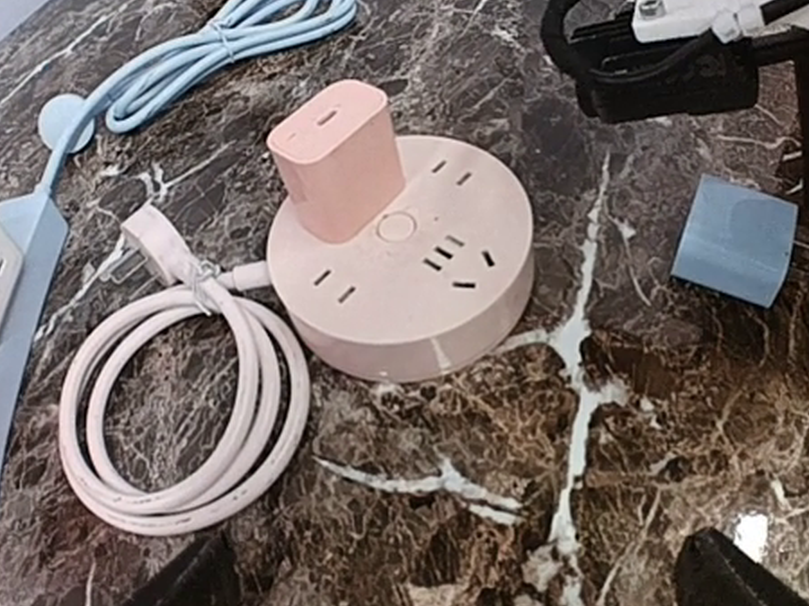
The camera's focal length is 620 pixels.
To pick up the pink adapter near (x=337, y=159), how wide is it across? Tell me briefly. I'd estimate 4.3 cm.
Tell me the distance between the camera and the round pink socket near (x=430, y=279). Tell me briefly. It's 21.0 cm away.
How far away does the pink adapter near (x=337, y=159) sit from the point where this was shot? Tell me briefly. Depth: 19.8 cm.
